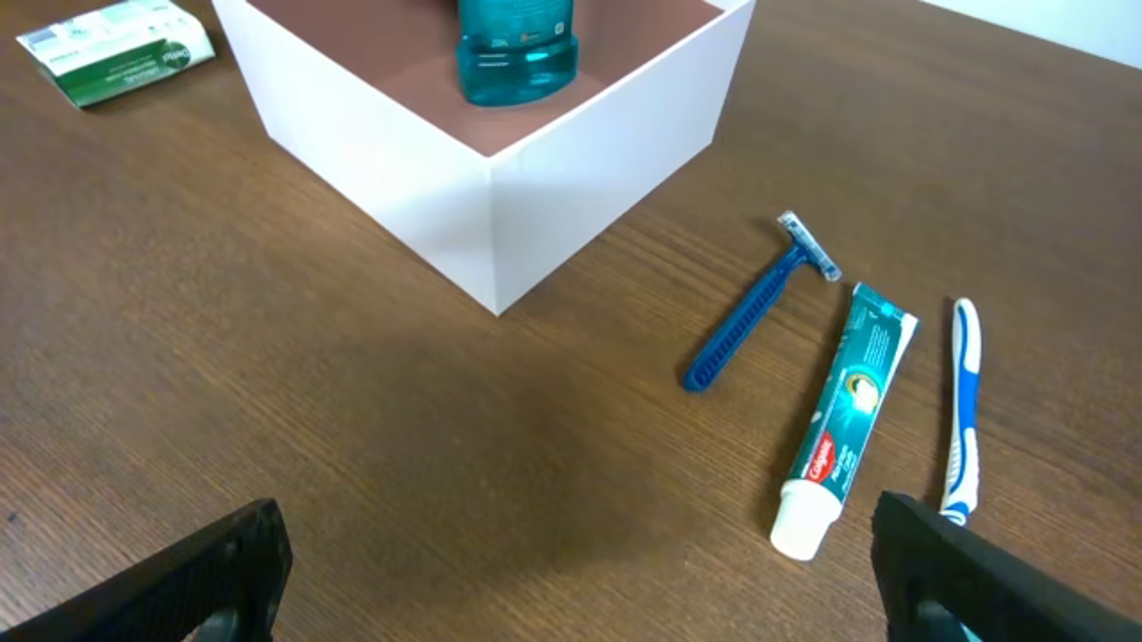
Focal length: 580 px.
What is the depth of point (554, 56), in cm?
35.6
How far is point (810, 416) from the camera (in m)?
0.257
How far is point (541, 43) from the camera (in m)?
0.347
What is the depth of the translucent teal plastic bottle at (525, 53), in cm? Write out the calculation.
Physical size: about 7.5 cm
Edge pixels: (457, 53), (577, 53)
Apparent size = 577 - 457 = 120 px
Depth = focal length * physical size / apparent size = 580 * 7.5 / 120 = 36.2 cm
